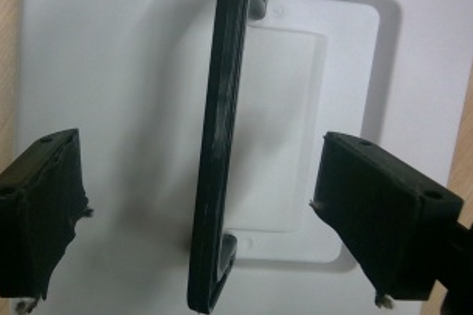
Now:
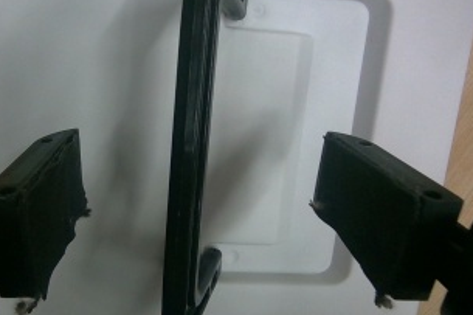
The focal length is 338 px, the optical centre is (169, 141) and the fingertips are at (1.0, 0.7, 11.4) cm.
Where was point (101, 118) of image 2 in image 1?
[126, 109]
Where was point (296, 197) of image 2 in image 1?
[307, 190]
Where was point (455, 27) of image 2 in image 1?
[459, 32]
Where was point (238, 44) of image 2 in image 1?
[257, 42]
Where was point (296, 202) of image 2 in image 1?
[307, 195]
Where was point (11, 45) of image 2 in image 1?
[44, 38]
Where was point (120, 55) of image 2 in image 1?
[145, 50]
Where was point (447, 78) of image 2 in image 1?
[451, 80]
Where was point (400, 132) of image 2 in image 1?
[407, 132]
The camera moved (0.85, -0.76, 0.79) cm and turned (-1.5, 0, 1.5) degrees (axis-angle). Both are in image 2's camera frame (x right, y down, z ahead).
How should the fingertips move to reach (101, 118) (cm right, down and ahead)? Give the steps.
In image 1: (126, 109)
Lens distortion: small
Corrected for the turn = (126, 109) rotated by (1.5, 0, -1.5) degrees = (125, 101)
Disparity in x = 125 - 101 = 24 px
Pixels from centre = 125 - 169 = -44 px
Depth = (focal length * move right - pixels from centre * move ahead) / disparity = (338 * 0.85 - (-44) * 0.79) / 24 = (287.3 - (-34.76)) / 24 = 322.06 / 24 = 13.4 cm
Right of the camera = (x - centre x) * depth / focal length = (101 - 169) * 13.4 / 338 = -2.7 cm
Down from the camera = (y - centre y) * depth / focal length = (118 - 141) * 13.4 / 338 = -0.9 cm
From the fingertips = (right, down, depth) - fingertips = (-2.7, -0.9, 13.4) - (1.0, 0.7, 11.4) = (-3.7, -1.6, 2.0) cm
Would closing now pinch that exact spot? no
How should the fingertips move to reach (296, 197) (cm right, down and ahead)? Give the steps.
In image 1: (307, 190)
Lens distortion: small
Corrected for the turn = (307, 190) rotated by (1.5, 0, -1.5) degrees = (308, 177)
Disparity in y = 177 - 197 = -20 px
Pixels from centre = 177 - 141 = 36 px
Depth = (focal length * move down - pixels from centre * move ahead) / disparity = (338 * (-0.76) - 36 * 0.79) / (-20) = (-256.88 - 28.44) / (-20) = -285.32 / (-20) = 14.3 cm
Right of the camera = (x - centre x) * depth / focal length = (296 - 169) * 14.3 / 338 = 5.4 cm
Down from the camera = (y - centre y) * depth / focal length = (197 - 141) * 14.3 / 338 = 2.4 cm
From the fingertips = (right, down, depth) - fingertips = (5.4, 2.4, 14.3) - (1.0, 0.7, 11.4) = (4.4, 1.7, 2.9) cm
Would closing now pinch that exact spot? no
